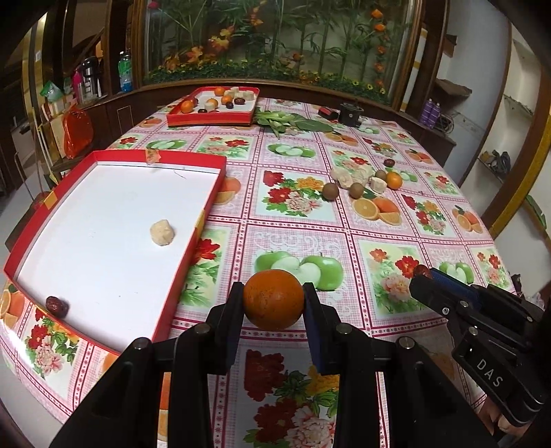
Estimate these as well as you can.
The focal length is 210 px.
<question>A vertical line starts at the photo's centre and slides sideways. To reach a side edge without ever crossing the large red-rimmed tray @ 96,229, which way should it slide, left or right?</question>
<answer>right</answer>
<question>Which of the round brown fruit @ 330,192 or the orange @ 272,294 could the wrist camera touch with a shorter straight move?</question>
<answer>the orange</answer>
